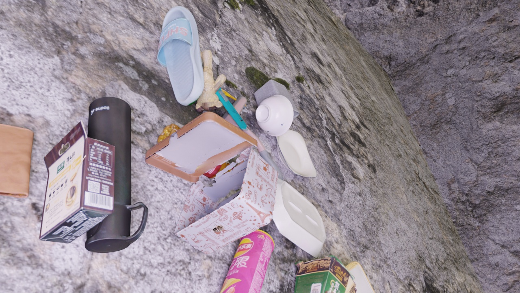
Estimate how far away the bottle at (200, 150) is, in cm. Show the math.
Opposite edges: (156, 153), (243, 140)
Physical span across the line of sight ~ 18.0 cm
Apparent span = sqrt((243 - 156)**2 + (153 - 140)**2) = 88 px
Focal length ~ 370 px
Distance = focal length * physical span / apparent span = 370 * 18.0 / 88 = 75.7 cm
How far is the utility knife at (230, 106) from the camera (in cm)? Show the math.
Opposite edges: (217, 90), (245, 129)
Physical span across the line of sight ~ 12.1 cm
Apparent span = sqrt((245 - 217)**2 + (129 - 90)**2) = 48 px
Distance = focal length * physical span / apparent span = 370 * 12.1 / 48 = 93.3 cm
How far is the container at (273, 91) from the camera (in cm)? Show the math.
Opposite edges: (254, 95), (298, 110)
Physical span across the line of sight ~ 14.2 cm
Apparent span = sqrt((298 - 254)**2 + (110 - 95)**2) = 46 px
Distance = focal length * physical span / apparent span = 370 * 14.2 / 46 = 114.2 cm
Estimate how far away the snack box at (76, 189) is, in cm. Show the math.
Opposite edges: (80, 121), (73, 240)
Physical span across the line of sight ~ 16.1 cm
Apparent span = sqrt((80 - 73)**2 + (240 - 121)**2) = 119 px
Distance = focal length * physical span / apparent span = 370 * 16.1 / 119 = 50.1 cm
